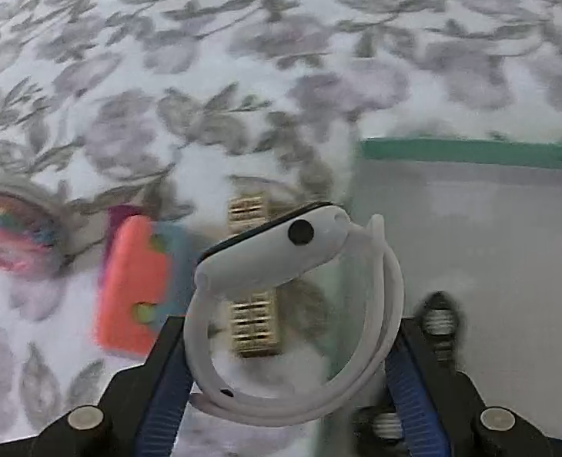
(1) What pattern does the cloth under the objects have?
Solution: Flowers and leaves
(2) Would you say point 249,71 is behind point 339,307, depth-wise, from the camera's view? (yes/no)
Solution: yes
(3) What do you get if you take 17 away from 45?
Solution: 28
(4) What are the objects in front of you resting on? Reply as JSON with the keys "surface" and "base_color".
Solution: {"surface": "cloth", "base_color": "white"}
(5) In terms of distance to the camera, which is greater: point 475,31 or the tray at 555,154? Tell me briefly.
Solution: Point 475,31 is the more distant one.
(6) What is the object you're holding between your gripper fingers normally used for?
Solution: It is normally worn on the wrist to tell the time.
